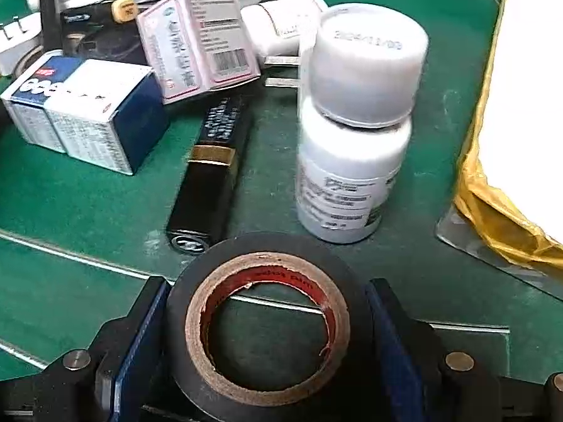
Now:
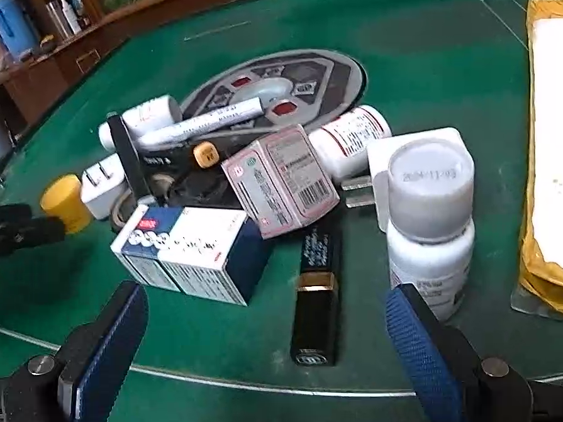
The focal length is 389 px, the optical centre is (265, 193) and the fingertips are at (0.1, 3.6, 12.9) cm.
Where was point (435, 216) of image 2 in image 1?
[364, 88]
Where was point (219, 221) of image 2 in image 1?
[119, 73]
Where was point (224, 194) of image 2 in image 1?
[133, 52]
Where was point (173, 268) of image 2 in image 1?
[59, 121]
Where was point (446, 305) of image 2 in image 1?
[359, 221]
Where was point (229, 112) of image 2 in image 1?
out of view
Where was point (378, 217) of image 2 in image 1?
[298, 101]
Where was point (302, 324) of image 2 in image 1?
[187, 200]
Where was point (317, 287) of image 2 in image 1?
[212, 161]
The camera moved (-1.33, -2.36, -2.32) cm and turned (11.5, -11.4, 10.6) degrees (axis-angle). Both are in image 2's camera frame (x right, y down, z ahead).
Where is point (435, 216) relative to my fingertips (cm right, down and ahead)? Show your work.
In image 1: (364, 88)
Lens distortion: too large to triangulate
Depth: about 11.0 cm
Right of the camera: about 5.2 cm
Down from the camera: about 0.7 cm
From the fingertips = (right, down, depth) - fingertips = (5.2, 0.7, 11.0) - (0.1, 3.6, 12.9) = (5.1, -2.9, -1.9) cm
If I closed now, would that point be between the fingertips? no
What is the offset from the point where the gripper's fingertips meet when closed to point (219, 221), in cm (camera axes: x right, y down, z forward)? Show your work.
In image 1: (119, 73)
Lens distortion: too large to triangulate
Depth: about 19.4 cm
Right of the camera = (x - centre x) * depth / focal length = (219 - 265) * 19.4 / 389 = -2.3 cm
Down from the camera = (y - centre y) * depth / focal length = (221 - 193) * 19.4 / 389 = 1.4 cm
From the fingertips = (right, down, depth) - fingertips = (-2.3, 1.4, 19.4) - (0.1, 3.6, 12.9) = (-2.4, -2.2, 6.5) cm
If I closed now, would that point be between the fingertips? no
